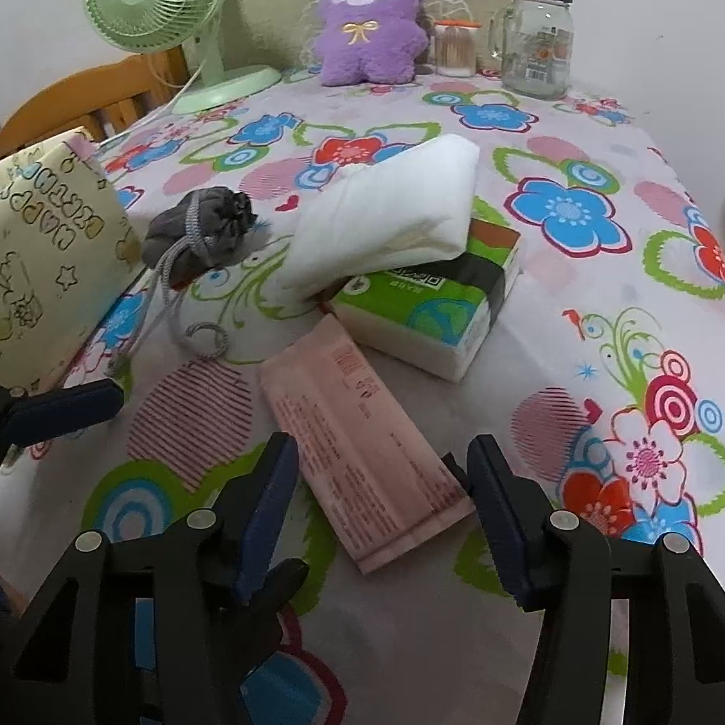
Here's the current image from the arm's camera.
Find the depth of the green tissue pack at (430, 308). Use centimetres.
13.9
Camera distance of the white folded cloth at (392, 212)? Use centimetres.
13.8
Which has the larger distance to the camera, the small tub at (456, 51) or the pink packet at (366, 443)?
small tub
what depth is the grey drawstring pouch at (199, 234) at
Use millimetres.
181
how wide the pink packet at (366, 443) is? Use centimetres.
4.0
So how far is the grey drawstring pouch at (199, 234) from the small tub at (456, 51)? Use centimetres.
43.6
